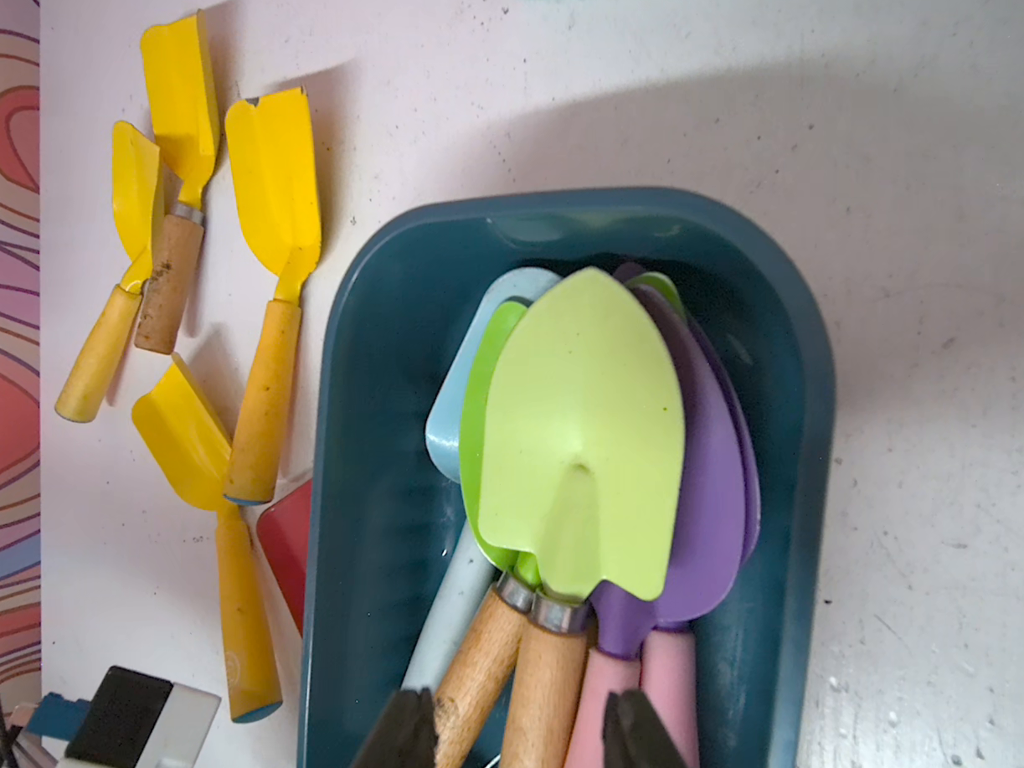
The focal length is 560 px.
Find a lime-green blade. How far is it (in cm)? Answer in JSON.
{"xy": [586, 406], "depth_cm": 18.4}
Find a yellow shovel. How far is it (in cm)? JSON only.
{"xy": [173, 416], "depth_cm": 36.1}
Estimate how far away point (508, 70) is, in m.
0.24
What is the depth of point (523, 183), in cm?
23.7
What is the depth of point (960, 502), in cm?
16.1
